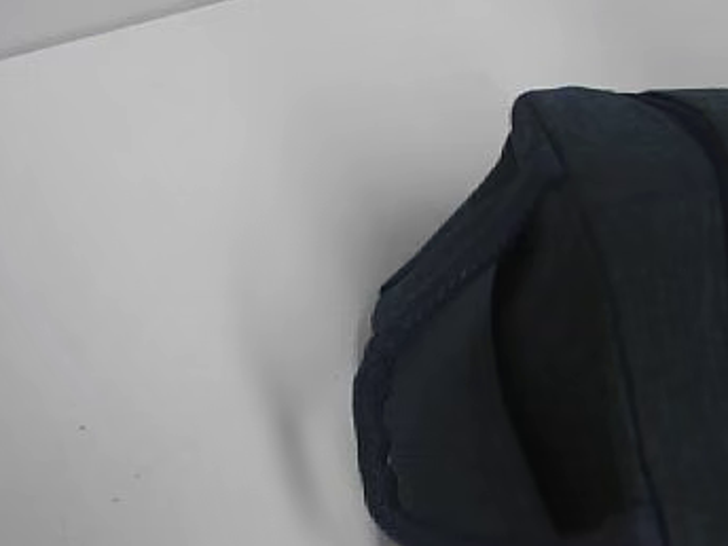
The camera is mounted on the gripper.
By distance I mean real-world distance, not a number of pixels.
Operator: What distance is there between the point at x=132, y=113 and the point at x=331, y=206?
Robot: 4.9 inches
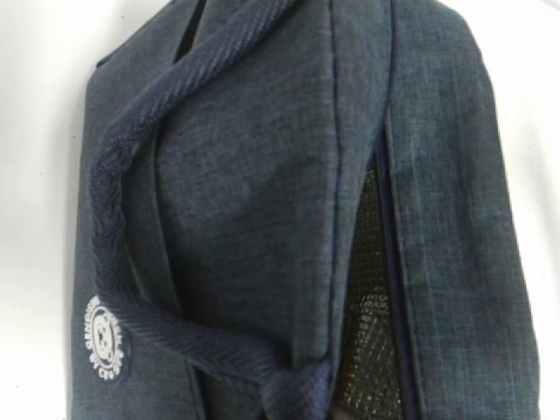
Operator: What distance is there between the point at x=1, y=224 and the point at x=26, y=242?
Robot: 0.7 inches
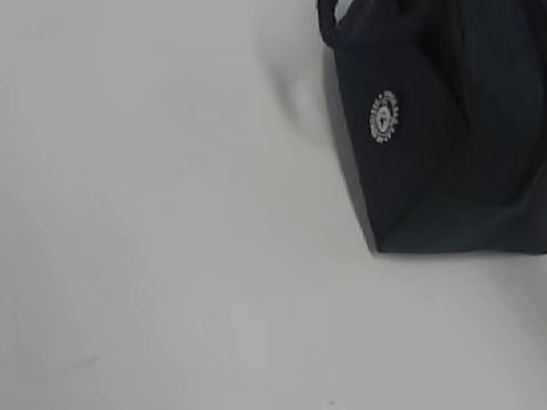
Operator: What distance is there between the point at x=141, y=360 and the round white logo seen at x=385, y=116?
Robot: 7.7 inches
